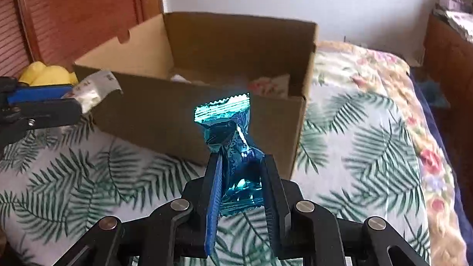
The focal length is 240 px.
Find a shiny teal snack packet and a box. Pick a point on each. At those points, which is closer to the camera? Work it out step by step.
Shiny teal snack packet: at (224, 118), depth ≈ 12.6 cm
Box: at (220, 52), depth ≈ 44.8 cm
Comparison: 12.6 < 44.8
Answer: shiny teal snack packet
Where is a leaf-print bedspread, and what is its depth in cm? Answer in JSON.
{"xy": [57, 181], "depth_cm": 24.3}
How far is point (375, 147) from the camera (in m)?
0.294
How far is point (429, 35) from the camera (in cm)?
148.4
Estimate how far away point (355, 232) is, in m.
0.065
